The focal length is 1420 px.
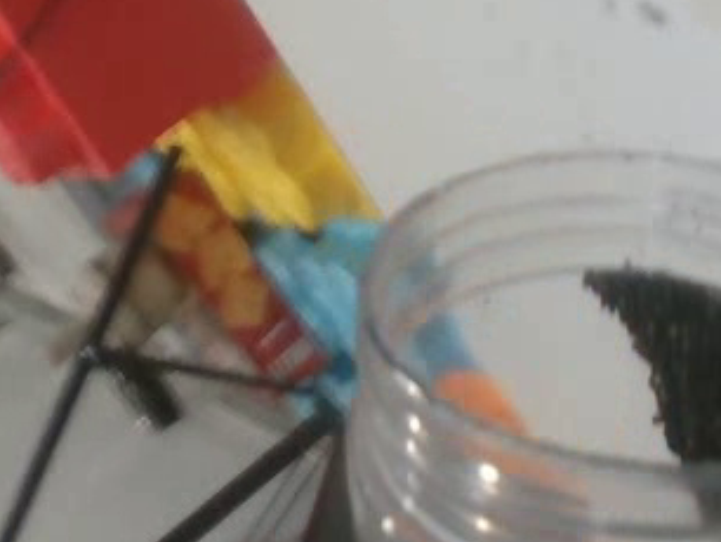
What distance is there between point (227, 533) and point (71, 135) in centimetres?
69.7

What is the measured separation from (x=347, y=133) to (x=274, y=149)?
0.29 m

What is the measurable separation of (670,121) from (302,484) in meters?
1.03

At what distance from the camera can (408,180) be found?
2.268ft

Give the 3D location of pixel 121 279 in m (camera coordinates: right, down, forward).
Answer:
(-0.188, 0.007, 1.116)

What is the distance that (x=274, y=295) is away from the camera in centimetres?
117.8

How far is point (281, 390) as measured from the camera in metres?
1.16

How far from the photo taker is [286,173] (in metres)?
1.00

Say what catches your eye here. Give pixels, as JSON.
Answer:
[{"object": "jar", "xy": [644, 392]}]

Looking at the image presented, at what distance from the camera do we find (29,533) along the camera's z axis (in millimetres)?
1836

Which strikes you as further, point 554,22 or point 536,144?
point 536,144

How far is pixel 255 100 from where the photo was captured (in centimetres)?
98.5

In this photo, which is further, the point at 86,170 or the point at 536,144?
the point at 86,170

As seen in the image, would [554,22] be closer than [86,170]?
Yes

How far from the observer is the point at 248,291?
1172 mm

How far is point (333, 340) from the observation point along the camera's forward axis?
3.859 ft

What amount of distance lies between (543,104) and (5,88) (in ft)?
1.54

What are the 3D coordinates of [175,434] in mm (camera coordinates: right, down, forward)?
(-234, 208, 1804)
